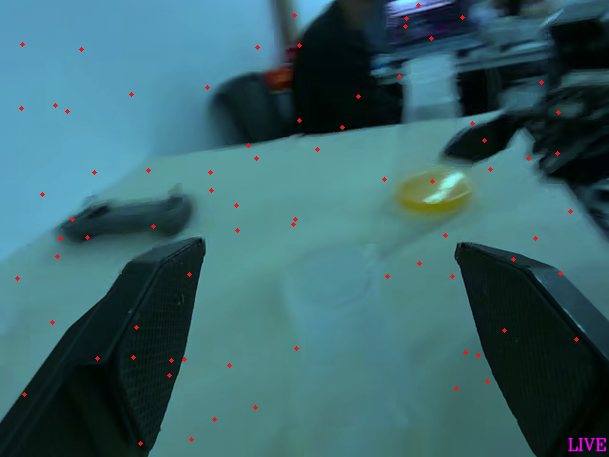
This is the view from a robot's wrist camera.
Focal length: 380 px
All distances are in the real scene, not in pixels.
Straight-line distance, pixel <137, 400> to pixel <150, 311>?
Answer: 0.015 m
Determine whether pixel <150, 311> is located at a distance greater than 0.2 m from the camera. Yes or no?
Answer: No
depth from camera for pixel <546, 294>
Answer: 0.067 m
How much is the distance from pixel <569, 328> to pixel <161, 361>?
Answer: 0.072 m
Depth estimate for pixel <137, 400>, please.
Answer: 0.062 m
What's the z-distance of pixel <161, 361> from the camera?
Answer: 0.070 m
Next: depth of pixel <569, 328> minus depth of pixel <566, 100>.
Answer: -0.191 m
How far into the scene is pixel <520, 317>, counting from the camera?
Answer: 0.073 m
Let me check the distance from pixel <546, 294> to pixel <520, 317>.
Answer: 0.009 m
